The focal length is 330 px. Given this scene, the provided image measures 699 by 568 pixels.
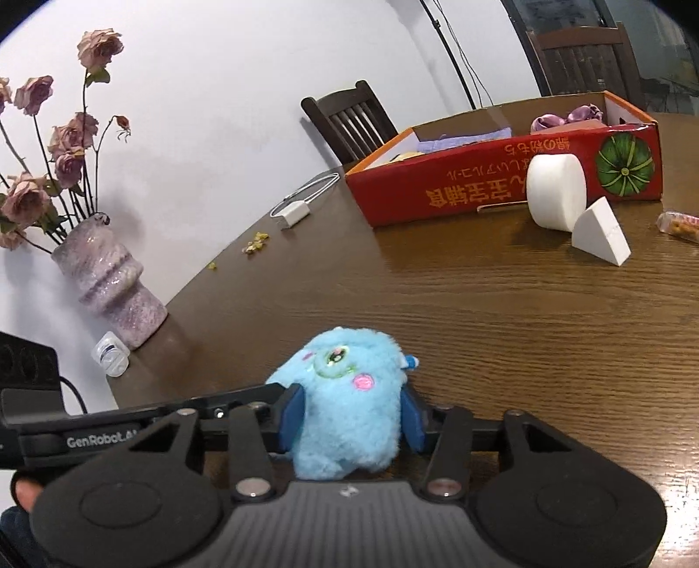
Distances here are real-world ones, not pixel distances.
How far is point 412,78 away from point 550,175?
65.14 inches

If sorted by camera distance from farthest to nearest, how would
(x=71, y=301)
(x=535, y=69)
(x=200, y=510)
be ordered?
(x=535, y=69)
(x=71, y=301)
(x=200, y=510)

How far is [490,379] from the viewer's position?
154 mm

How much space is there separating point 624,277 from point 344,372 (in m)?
0.180

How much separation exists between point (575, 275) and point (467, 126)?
0.356m

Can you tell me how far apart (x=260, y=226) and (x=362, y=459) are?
2.213 feet

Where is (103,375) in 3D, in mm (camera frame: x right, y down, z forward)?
(-499, 120, 509)

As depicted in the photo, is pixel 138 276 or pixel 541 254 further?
pixel 138 276

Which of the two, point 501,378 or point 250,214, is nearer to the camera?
point 501,378

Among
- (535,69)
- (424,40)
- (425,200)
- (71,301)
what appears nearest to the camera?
(425,200)

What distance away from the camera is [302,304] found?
12.26 inches

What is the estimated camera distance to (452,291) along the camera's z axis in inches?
8.72

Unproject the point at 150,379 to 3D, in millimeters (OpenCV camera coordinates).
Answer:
(-267, 85, 367)

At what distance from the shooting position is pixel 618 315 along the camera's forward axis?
0.443 ft

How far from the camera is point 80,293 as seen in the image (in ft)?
1.331

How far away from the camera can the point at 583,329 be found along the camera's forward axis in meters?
0.144

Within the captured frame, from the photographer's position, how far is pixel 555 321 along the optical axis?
158 millimetres

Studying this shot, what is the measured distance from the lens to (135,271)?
47.4 centimetres

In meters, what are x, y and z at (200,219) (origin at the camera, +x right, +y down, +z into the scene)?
(-0.345, -0.220, 0.667)

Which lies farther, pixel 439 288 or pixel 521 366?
pixel 439 288

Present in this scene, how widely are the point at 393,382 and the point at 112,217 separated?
0.668 metres

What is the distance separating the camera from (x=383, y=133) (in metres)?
1.075

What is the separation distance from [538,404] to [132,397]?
45.2 cm
